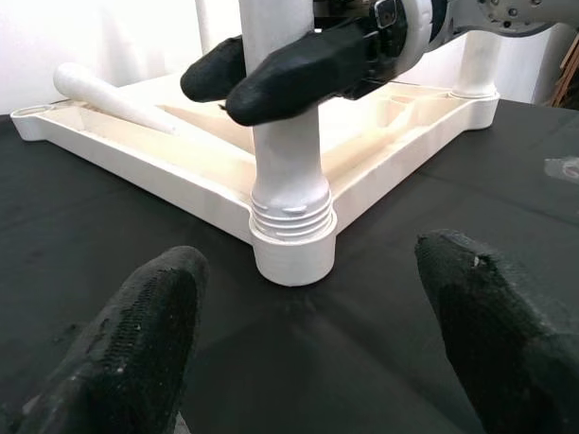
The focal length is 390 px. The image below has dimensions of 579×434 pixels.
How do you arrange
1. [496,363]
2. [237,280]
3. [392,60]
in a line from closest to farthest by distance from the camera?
[496,363] < [392,60] < [237,280]

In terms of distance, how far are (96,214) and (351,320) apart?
0.23m

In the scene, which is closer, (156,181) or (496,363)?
(496,363)

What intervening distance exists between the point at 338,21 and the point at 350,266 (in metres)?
0.15

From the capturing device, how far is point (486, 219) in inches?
12.17

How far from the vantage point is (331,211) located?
229 mm

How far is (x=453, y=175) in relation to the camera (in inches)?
14.59

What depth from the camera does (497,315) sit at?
0.07 m

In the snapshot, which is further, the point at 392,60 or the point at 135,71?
the point at 135,71

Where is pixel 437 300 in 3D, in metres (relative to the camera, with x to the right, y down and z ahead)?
(0.034, 0.019, 0.088)

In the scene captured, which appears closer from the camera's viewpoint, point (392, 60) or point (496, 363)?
point (496, 363)

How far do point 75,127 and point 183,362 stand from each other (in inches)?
19.71

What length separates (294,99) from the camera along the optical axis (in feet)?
0.51

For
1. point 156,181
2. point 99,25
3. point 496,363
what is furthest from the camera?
point 99,25

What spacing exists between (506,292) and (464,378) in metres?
0.02

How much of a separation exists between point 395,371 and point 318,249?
0.248 feet

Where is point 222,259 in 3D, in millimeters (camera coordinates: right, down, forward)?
(-46, 29, 265)

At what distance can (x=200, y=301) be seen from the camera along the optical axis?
93 mm

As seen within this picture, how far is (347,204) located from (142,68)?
0.56m

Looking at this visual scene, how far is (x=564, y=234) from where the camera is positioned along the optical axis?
0.952 ft

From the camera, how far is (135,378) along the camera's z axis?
6.2cm

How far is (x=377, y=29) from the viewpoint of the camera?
0.17 meters

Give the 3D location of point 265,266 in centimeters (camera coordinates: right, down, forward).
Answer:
(-1.5, 3.0, 23.5)
